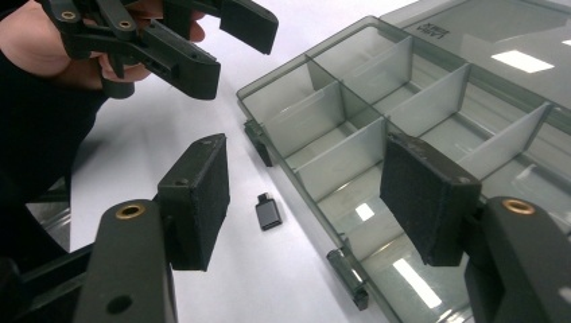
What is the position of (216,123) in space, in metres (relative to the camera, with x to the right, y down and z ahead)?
(-0.066, -0.037, 0.281)

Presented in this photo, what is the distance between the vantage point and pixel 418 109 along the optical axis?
0.183m

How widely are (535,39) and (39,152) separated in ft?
1.409

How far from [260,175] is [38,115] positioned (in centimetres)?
19.3

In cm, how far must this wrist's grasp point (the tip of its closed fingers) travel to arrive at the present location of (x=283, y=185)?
10.4

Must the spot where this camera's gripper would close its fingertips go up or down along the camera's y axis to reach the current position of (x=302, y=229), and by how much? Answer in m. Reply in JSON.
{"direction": "down", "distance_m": 0.038}

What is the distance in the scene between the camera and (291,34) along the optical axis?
337mm

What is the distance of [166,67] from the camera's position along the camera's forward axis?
0.137m

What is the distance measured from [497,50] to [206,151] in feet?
0.860

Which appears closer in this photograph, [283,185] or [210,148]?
[210,148]

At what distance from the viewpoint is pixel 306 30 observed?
1.092 feet

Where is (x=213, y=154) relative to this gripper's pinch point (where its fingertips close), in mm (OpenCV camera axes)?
(-27, -8, -38)

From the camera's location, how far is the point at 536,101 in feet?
0.507

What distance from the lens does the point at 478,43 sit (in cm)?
24.3

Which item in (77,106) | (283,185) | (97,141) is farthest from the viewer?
(97,141)

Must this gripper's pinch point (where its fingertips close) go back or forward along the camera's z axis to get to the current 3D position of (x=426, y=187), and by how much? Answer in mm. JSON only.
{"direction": "back", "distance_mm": 44}

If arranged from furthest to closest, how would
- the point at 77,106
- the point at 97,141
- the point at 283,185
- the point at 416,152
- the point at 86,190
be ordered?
1. the point at 97,141
2. the point at 86,190
3. the point at 77,106
4. the point at 283,185
5. the point at 416,152

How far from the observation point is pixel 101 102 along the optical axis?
0.270 metres

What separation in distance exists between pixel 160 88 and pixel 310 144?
221 mm

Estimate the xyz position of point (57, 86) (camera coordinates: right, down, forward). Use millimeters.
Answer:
(-186, -61, 237)

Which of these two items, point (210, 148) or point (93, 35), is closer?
point (210, 148)

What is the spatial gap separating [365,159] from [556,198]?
103mm

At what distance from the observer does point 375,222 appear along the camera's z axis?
0.140 metres

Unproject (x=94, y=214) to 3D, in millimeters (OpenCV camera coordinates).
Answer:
(-168, 47, 256)

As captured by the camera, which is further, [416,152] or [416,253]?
[416,253]

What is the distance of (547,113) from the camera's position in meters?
0.150

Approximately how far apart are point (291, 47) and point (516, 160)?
23.2 centimetres
